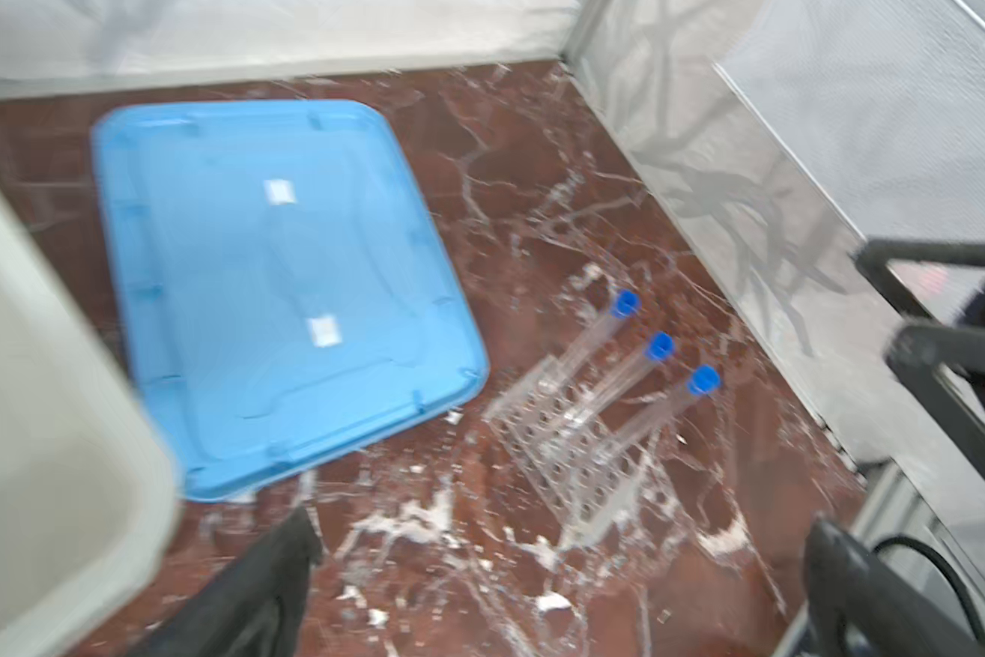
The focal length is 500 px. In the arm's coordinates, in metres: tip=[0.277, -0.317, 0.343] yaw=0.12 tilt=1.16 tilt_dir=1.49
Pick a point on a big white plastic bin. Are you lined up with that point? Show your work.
Big white plastic bin: at (6, 467)
Going straight down, the gripper lands at: (346, 644)
Offset right in the image ~ -0.212 m
Offset up in the image ~ 0.079 m
Image right, in the arm's axes = (cos(yaw), sin(yaw)) = (cos(0.12), sin(0.12)) = (0.993, 0.120)
Image up, in the arm's axes = (-sin(yaw), cos(yaw)) = (-0.120, 0.993)
Move = offset right * image right + offset up * image up = -0.212 * (0.993, 0.120) + 0.079 * (-0.120, 0.993) = (-0.220, 0.053) m
Goal = tip + move = (0.277, -0.317) + (-0.220, 0.053) = (0.057, -0.264) m
Length of the move = sqrt((-0.220)**2 + 0.053**2) = 0.226 m
Lined up (within 0.02 m)? 0.226 >= 0.02, so no
